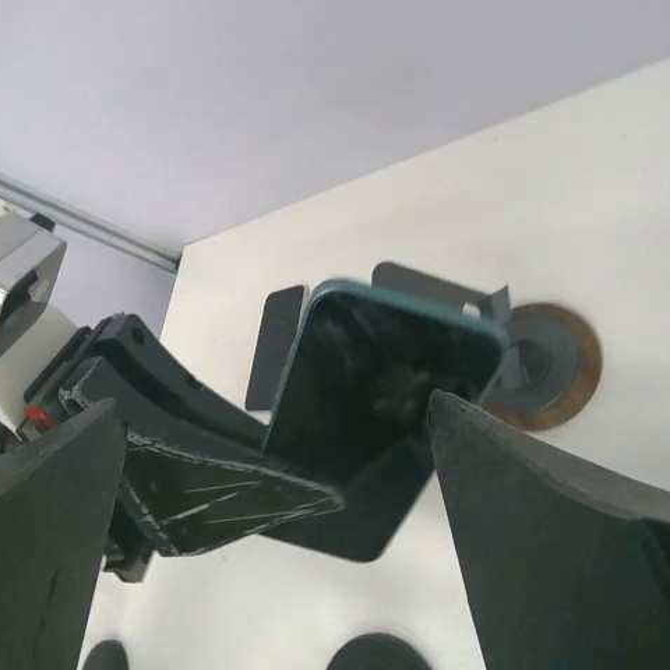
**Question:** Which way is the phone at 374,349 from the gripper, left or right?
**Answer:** right

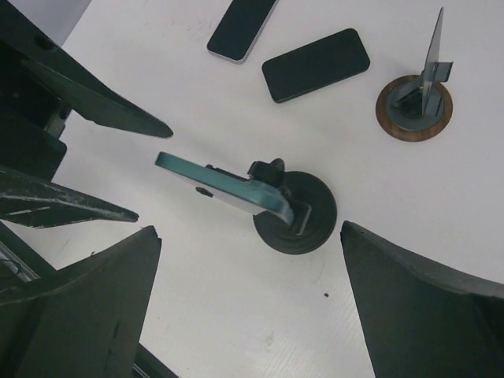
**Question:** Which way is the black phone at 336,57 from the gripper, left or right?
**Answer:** right

